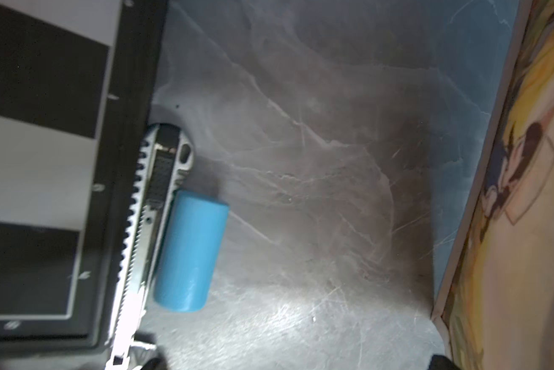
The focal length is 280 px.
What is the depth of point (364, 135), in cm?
22.2
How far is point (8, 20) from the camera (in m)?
0.099
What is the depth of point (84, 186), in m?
0.116
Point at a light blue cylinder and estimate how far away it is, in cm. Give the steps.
Pixel: (188, 255)
Opposite edges: (174, 310), (204, 195)
Apparent size = sqrt((204 - 174)**2 + (310 - 195)**2) = 119 px
Real size ~ 5.9 cm
Distance = focal length * real size / apparent size = 280 * 5.9 / 119 = 13.9 cm
